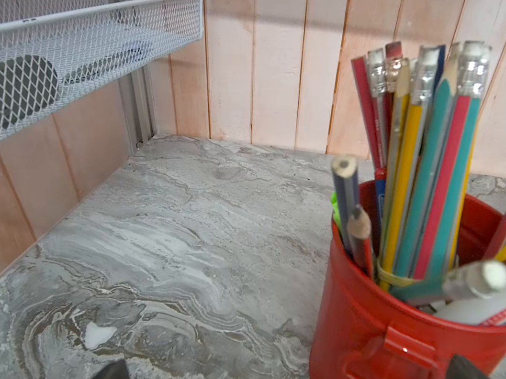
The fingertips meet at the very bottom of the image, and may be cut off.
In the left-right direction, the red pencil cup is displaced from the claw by 1.6in to the right.
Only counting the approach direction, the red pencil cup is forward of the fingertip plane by 1.0in.
